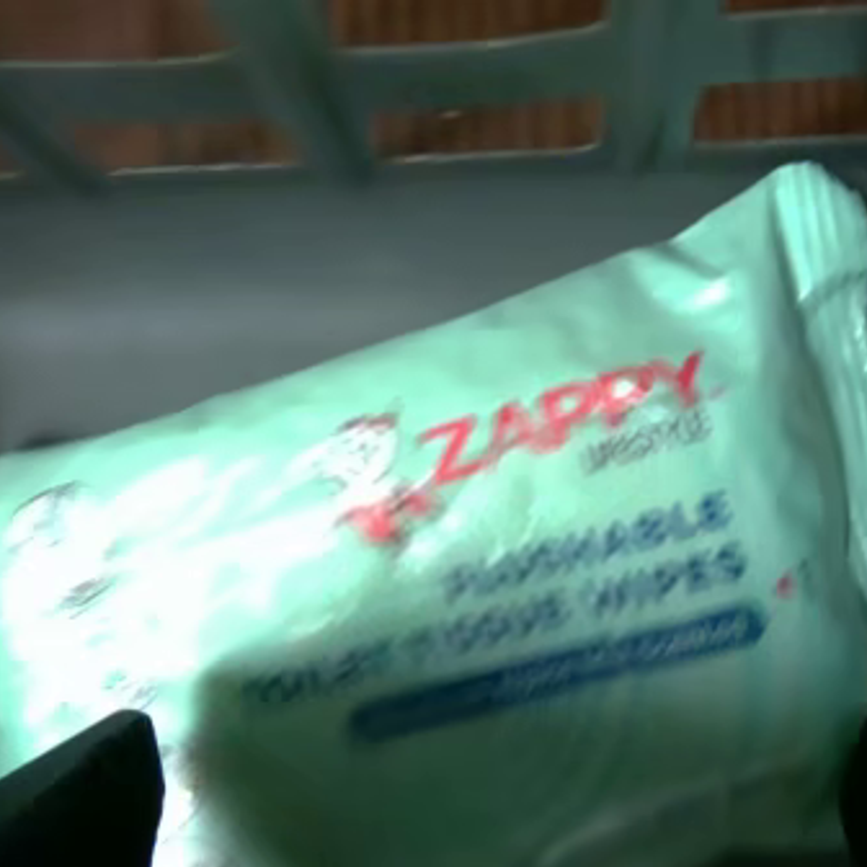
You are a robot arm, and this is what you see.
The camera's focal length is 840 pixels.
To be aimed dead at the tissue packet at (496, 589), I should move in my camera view up.
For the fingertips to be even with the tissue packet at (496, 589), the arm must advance 1.1 cm.
